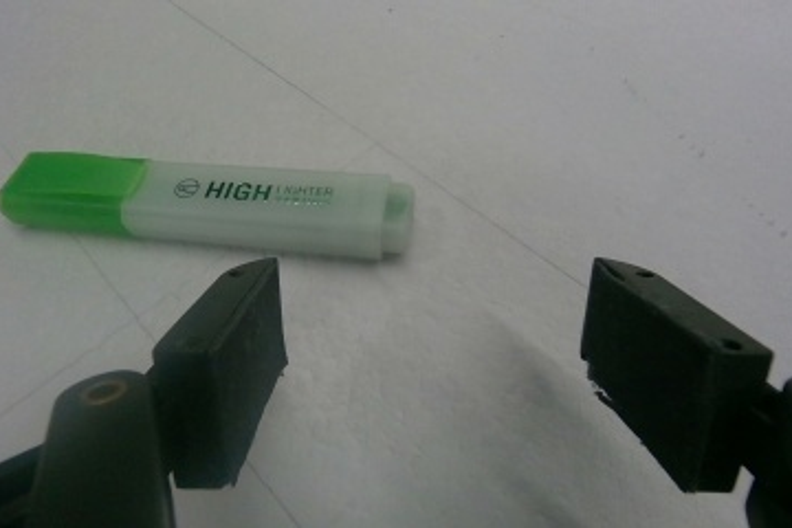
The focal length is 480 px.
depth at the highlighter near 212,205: 13.6 cm
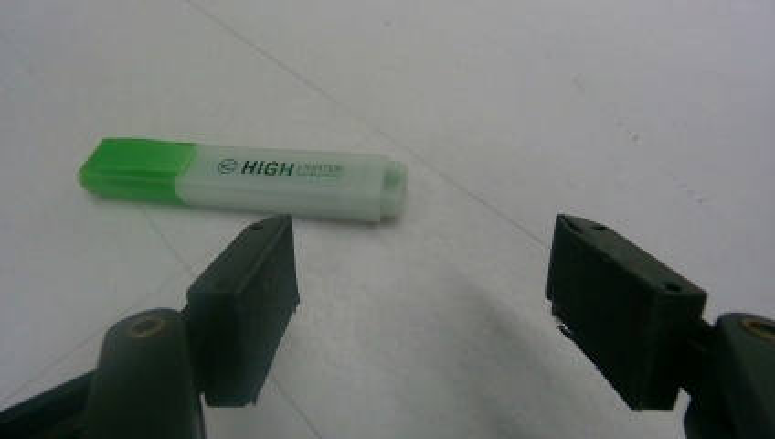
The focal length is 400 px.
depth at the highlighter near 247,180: 14.3 cm
